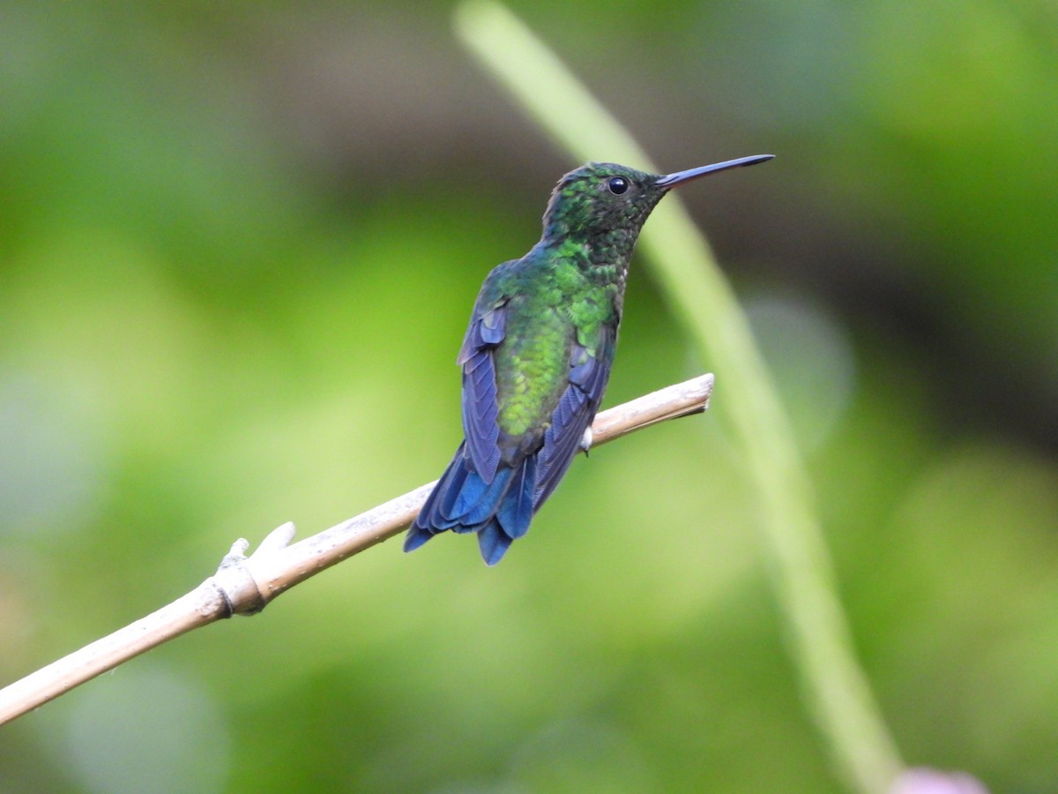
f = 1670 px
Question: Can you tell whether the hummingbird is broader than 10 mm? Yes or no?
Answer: Yes.

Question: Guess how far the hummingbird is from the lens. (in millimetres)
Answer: Approximately 258 mm.

